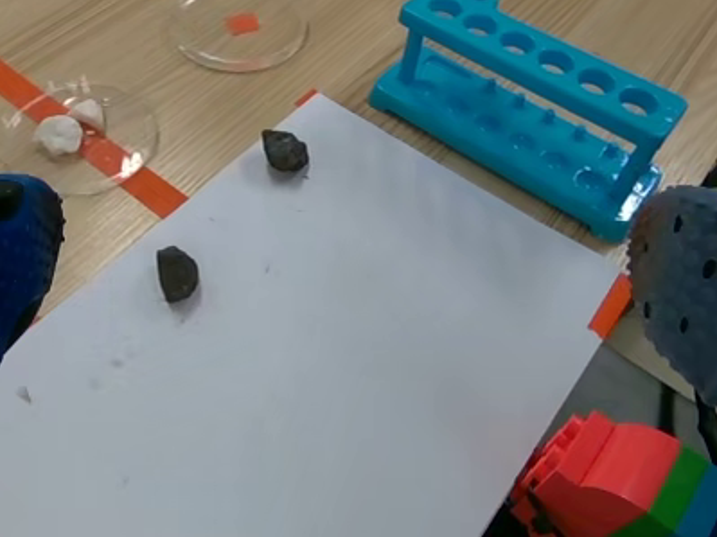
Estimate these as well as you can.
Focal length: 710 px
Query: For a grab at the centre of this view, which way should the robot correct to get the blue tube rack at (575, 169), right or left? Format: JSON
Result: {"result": "right"}
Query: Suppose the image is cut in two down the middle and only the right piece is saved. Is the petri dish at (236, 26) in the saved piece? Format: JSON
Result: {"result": "no"}
